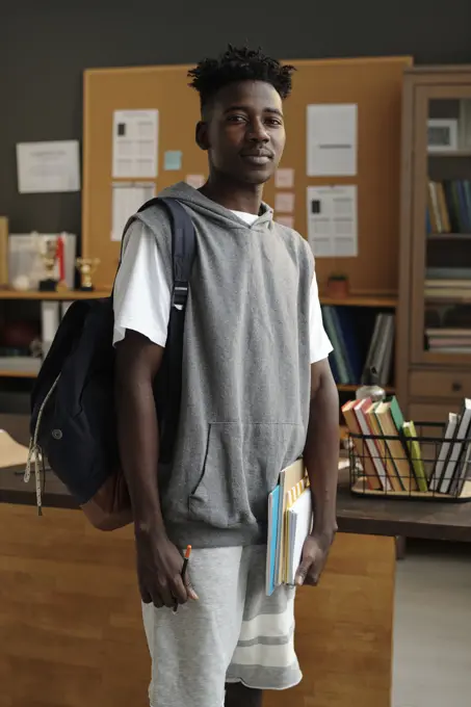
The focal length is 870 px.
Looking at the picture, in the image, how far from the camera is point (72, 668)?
74.0 inches

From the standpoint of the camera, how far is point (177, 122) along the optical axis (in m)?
4.39

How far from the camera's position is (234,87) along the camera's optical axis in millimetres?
1368

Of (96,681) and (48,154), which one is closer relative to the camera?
(96,681)

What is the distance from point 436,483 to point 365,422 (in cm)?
20

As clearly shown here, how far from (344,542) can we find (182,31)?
3342 mm

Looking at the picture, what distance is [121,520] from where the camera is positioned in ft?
4.43

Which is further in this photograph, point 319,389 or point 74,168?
point 74,168

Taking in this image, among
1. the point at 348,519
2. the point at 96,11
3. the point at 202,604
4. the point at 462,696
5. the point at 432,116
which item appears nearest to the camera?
the point at 202,604

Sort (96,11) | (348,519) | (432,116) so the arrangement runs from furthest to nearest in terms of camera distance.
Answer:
(96,11), (432,116), (348,519)

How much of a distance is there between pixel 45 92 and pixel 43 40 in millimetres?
272

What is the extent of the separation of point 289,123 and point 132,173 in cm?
84

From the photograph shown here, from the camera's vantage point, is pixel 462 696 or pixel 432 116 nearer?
pixel 462 696

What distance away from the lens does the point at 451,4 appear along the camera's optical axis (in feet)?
13.5

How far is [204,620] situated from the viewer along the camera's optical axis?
1320mm

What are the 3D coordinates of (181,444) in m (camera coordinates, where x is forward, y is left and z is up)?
(1.30, 0.08, -0.14)

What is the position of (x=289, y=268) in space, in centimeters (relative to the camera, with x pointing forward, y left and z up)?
(144, -9, 14)

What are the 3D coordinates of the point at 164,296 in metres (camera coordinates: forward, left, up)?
(1.29, 0.10, 0.08)

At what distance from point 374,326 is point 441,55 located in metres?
1.33

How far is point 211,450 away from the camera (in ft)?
4.27

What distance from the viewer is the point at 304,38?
14.0 feet

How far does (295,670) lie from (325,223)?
3033mm

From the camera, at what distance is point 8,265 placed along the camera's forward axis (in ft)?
15.3
